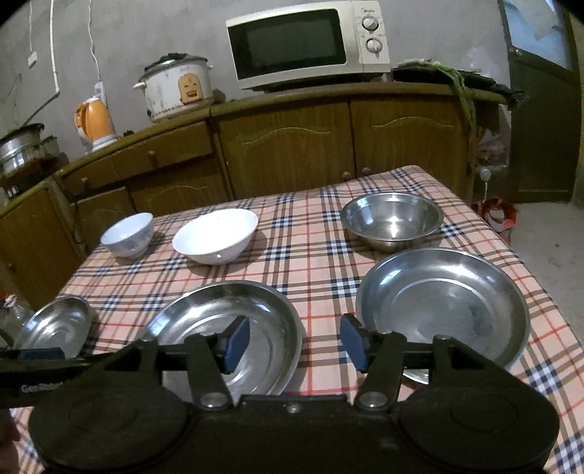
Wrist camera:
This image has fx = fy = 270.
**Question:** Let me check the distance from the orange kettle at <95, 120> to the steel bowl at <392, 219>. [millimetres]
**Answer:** Approximately 1126mm

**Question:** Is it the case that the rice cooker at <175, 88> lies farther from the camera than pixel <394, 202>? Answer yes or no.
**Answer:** Yes

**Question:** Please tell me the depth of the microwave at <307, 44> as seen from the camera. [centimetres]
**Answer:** Approximately 60cm

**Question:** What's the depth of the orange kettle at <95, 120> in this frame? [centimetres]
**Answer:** Approximately 77cm

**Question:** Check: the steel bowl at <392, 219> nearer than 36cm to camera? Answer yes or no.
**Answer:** No

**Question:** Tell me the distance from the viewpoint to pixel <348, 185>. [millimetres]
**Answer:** Approximately 629mm

